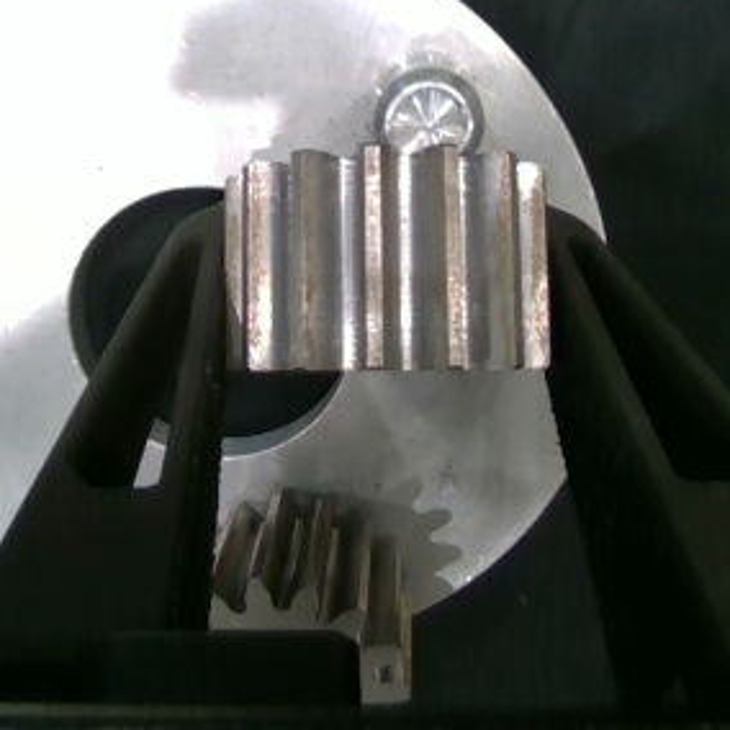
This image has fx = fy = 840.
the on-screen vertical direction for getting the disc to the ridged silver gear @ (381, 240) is down
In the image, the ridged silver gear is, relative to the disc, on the right.
